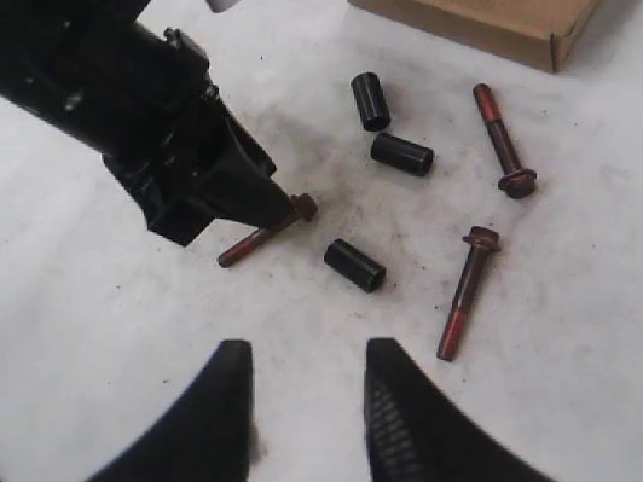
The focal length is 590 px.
<question>Compare the depth of pixel (560, 268) and pixel (287, 181); which is closer to the camera? Use a full sentence.</question>
<answer>Pixel (560, 268) and pixel (287, 181) differ in depth, and the closer of them is pixel (560, 268).</answer>
<question>closest to cam between pixel (515, 480) and pixel (59, 127)? Use a full sentence.</question>
<answer>Comparing pixel (515, 480) with pixel (59, 127), the nearer to the camera is pixel (515, 480).</answer>
<question>Give me the range from the camera to pixel (232, 465). Use a full sentence.</question>
<answer>From the lens, pixel (232, 465) is about 3.7 inches away.</answer>
<question>Compute the depth of pixel (603, 312) in camera coordinates. Use a full sentence.</question>
<answer>The z-distance from the camera to pixel (603, 312) is 11.8 inches.</answer>
